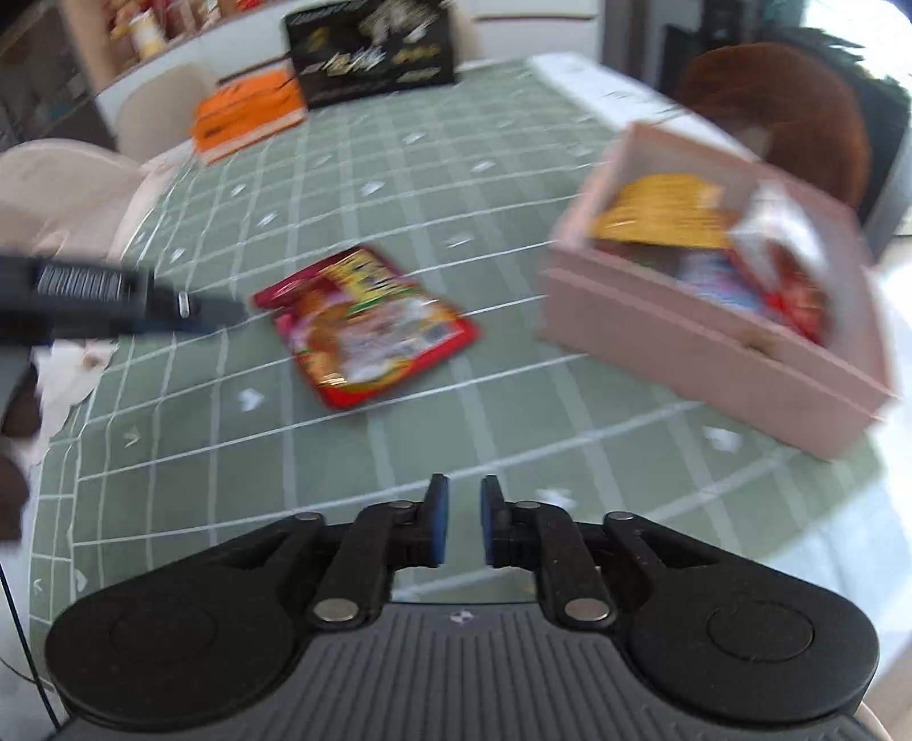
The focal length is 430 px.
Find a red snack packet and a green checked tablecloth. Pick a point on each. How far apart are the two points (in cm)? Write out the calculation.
Red snack packet: pixel (365, 325), depth ≈ 23.6 cm
Green checked tablecloth: pixel (513, 399), depth ≈ 22.2 cm
Difference across the image ≈ 9.2 cm
Depth difference = 23.6 - 22.2 = 1.4 cm
Total distance = √(difference across the image² + depth difference²) = √(9.2² + 1.4²) = 9.3 cm
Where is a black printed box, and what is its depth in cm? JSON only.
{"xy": [371, 51], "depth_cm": 44.5}
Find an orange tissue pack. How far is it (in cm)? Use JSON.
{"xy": [245, 114], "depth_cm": 42.2}
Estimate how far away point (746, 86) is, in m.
0.621
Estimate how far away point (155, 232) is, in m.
0.374
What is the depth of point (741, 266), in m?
0.215
